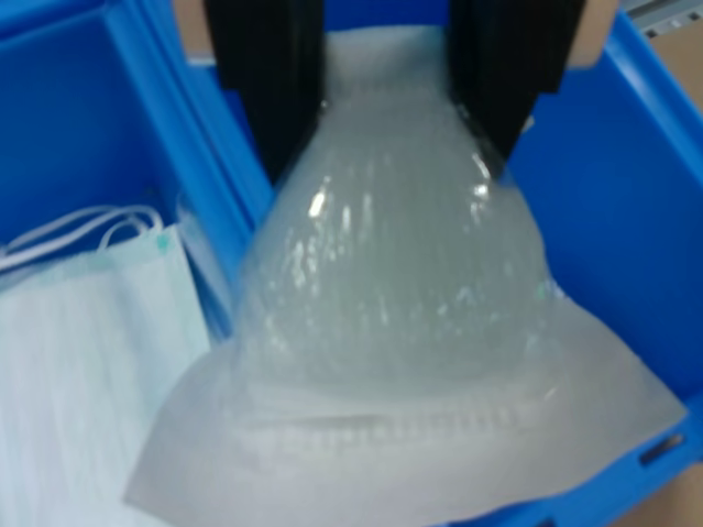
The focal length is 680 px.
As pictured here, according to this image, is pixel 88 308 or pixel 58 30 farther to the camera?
pixel 88 308

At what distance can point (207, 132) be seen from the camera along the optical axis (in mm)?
208

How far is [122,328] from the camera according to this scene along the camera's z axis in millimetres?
289

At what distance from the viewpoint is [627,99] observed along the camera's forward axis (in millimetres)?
241

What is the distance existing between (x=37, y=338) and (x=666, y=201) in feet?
0.819

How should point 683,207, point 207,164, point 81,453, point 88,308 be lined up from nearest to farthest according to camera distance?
point 207,164
point 683,207
point 81,453
point 88,308

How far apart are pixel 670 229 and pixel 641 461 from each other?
85mm

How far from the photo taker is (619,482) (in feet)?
0.784

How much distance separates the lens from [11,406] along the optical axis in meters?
0.271

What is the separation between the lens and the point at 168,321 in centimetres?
29.3

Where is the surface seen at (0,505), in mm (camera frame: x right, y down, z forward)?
(-130, 90, 255)

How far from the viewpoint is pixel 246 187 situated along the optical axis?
20.4 centimetres

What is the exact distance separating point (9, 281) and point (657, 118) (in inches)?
10.27

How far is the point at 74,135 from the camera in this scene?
27.0 centimetres

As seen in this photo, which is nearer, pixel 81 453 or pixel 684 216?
pixel 684 216

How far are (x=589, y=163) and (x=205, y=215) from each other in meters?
0.157

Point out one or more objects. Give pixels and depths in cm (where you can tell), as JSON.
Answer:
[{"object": "white packet", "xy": [406, 352]}, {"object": "blue bins", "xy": [649, 220], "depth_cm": 25.5}, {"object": "pale blue face mask", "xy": [88, 364], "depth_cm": 28.1}]

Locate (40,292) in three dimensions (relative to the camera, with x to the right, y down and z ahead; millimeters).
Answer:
(-132, 12, 291)
